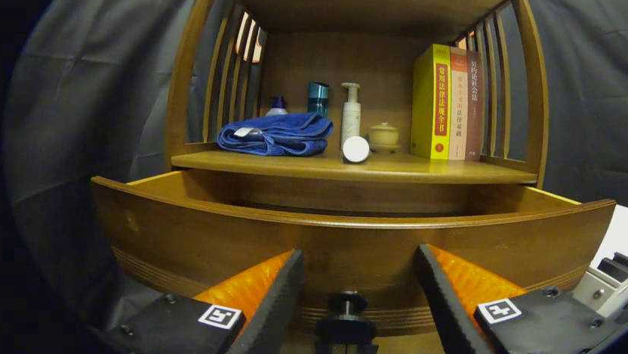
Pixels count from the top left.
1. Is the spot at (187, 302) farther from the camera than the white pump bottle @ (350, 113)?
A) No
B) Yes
A
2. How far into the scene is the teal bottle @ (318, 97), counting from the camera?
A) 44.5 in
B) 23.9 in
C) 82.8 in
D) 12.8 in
B
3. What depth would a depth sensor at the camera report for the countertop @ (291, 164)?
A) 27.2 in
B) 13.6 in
B
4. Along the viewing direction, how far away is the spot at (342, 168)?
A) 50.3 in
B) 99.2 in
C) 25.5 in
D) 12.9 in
D
